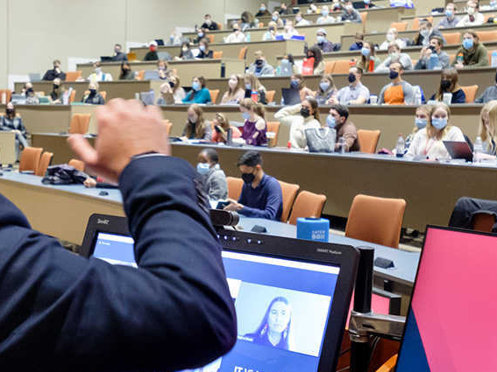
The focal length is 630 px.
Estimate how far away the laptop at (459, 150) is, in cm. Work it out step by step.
Edge pixels: (442, 140), (472, 160)
Real size ≈ 28.6 cm
Size in pixels = √((472 − 442)² + (160 − 140)²) = 36 px
Depth = focal length × real size ÷ size in pixels = 630 × 28.6 ÷ 36 = 500.5 cm
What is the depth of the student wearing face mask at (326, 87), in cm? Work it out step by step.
Edge pixels: (330, 74), (319, 105)
Real size ≈ 41.0 cm
Size in pixels = √((330 − 319)² + (105 − 74)²) = 33 px
Depth = focal length × real size ÷ size in pixels = 630 × 41.0 ÷ 33 = 782.7 cm
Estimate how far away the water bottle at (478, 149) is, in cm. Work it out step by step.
Edge pixels: (477, 136), (477, 162)
Real size ≈ 21.4 cm
Size in pixels = 162 − 136 = 26 px
Depth = focal length × real size ÷ size in pixels = 630 × 21.4 ÷ 26 = 518.5 cm
